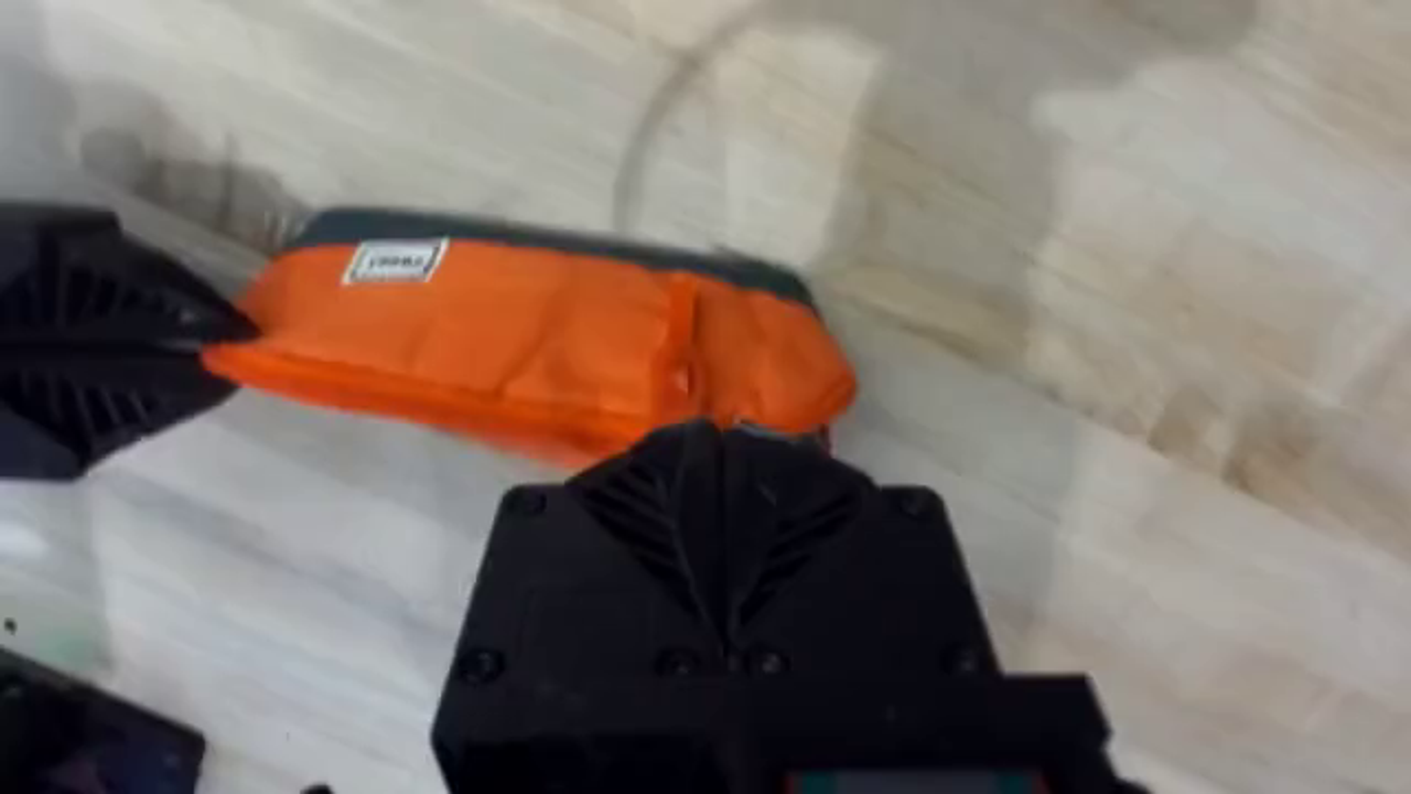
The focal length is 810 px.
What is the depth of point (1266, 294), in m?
0.308
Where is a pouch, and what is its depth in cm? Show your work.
Position in the image: (519, 334)
Opposite edges: (242, 301), (853, 391)
Apparent span = sqrt((853 - 242)**2 + (391 - 301)**2) = 618 px
True span ~ 22.1 cm
Depth = focal length * true span / apparent span = 810 * 22.1 / 618 = 29.0 cm
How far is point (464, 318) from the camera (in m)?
0.271
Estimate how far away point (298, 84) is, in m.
0.322
